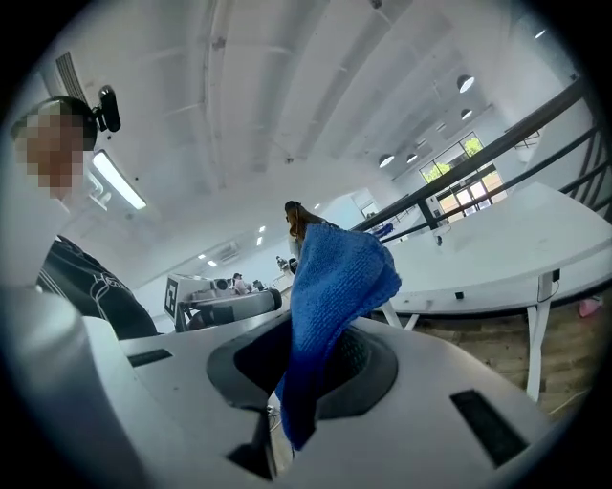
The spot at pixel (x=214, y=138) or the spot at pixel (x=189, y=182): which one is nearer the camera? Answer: Going with the spot at pixel (x=214, y=138).
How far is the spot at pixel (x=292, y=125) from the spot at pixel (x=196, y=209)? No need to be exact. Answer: Best guess: 2.9 m.
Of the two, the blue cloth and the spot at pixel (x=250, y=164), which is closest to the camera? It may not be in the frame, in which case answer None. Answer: Going with the blue cloth.
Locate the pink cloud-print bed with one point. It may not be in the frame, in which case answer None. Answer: None
